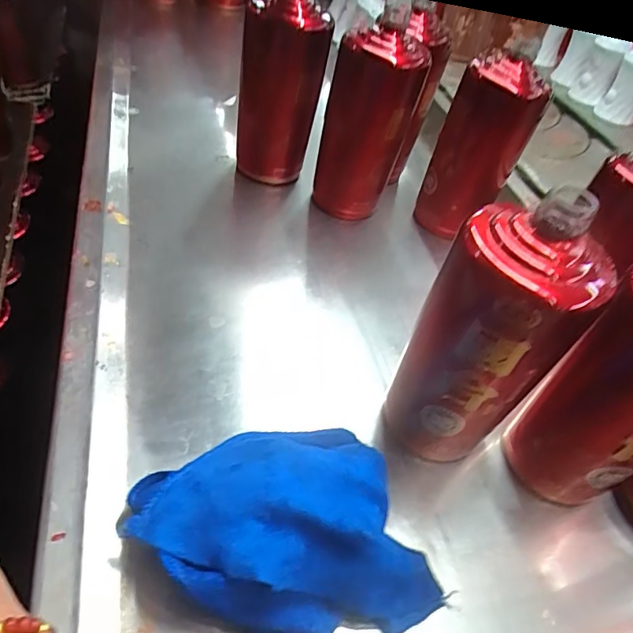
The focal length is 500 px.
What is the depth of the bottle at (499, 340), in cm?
30.0
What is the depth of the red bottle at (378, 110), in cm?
51.1
